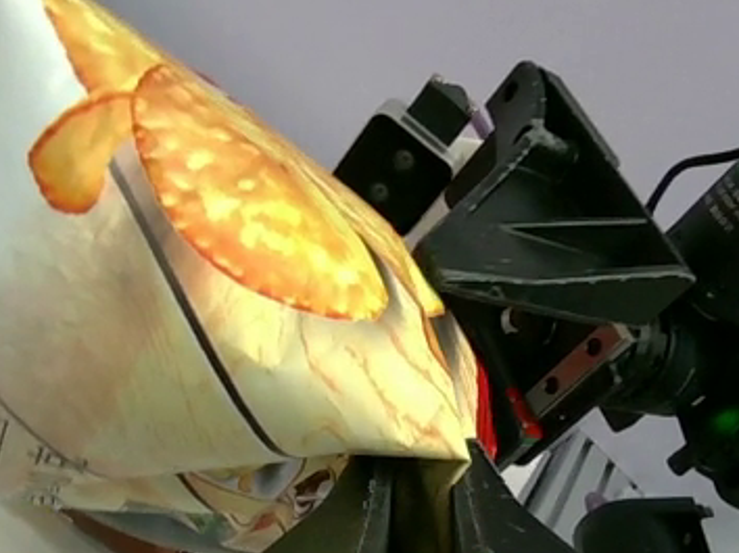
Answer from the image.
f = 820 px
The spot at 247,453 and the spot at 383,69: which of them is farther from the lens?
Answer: I think the spot at 383,69.
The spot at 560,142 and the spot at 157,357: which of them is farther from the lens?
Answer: I think the spot at 560,142.
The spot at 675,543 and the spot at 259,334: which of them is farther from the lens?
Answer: I think the spot at 675,543.
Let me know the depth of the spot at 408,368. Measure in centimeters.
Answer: Roughly 11.9 cm.
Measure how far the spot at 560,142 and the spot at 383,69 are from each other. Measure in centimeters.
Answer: Around 53.9 cm.
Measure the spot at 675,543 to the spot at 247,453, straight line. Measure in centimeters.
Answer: Somewhere around 37.3 cm.
